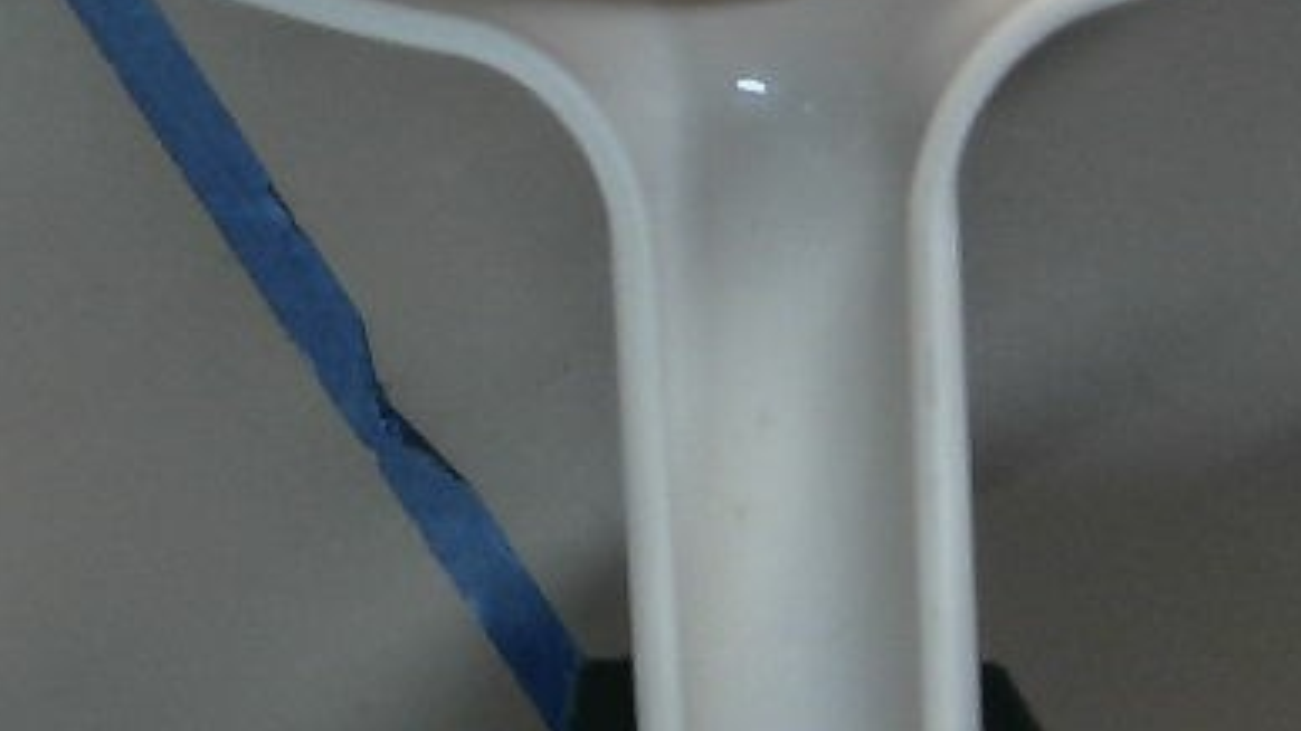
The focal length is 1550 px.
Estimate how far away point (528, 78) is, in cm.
14.2
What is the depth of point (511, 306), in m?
0.203
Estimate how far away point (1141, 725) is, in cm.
20.4
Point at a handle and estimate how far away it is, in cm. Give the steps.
Pixel: (786, 279)
Endpoints: (632, 538), (967, 516)
Size in pixels = √((967 − 632)² + (538 − 516)²) = 336 px
Physical size ≈ 3.0 cm
Depth = focal length × physical size / size in pixels = 1550 × 3.0 / 336 = 13.8 cm
